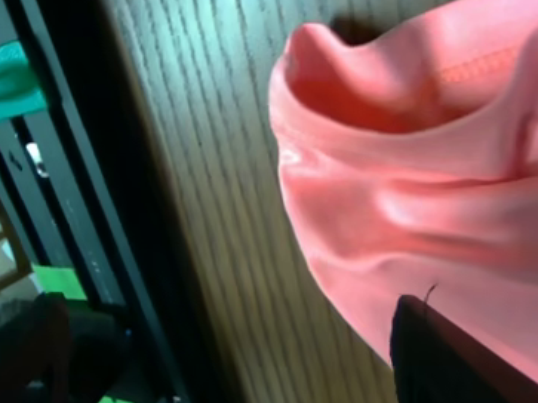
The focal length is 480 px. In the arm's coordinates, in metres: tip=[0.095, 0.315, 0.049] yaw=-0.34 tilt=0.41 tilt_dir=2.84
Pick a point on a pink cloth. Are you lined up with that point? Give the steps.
Pink cloth: at (494, 137)
Where the gripper would land: (309, 197)
Gap right in the image ≈ 0.044 m
Gap up in the image ≈ 0.028 m
Image right, in the arm's axes = (cos(yaw), sin(yaw)) = (cos(-0.34), sin(-0.34)) = (0.943, -0.333)
Image up, in the arm's axes = (-sin(yaw), cos(yaw)) = (0.333, 0.943)
Move = gap right × image right + gap up × image up = 0.044 × (0.943, -0.333) + 0.028 × (0.333, 0.943) = (0.051, 0.012) m
New position = tip + move = (0.095, 0.315) + (0.051, 0.012) = (0.146, 0.327) m
Distance to move = √(0.051² + 0.012²) = 0.052 m
Lined up (within 0.02 m)? 0.052 ≥ 0.02, so no
